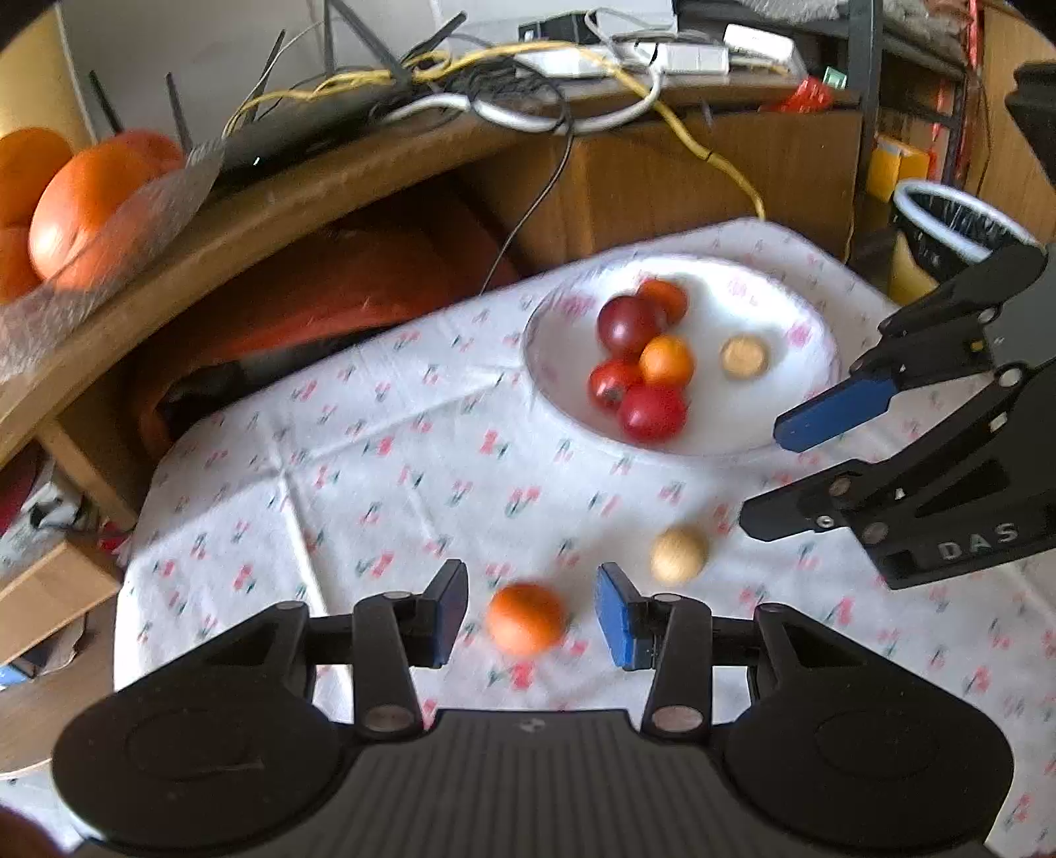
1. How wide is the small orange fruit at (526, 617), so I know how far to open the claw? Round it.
3 cm
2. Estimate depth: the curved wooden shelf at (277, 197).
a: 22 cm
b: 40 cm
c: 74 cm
a
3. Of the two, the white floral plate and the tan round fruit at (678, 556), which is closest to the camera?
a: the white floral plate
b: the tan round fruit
b
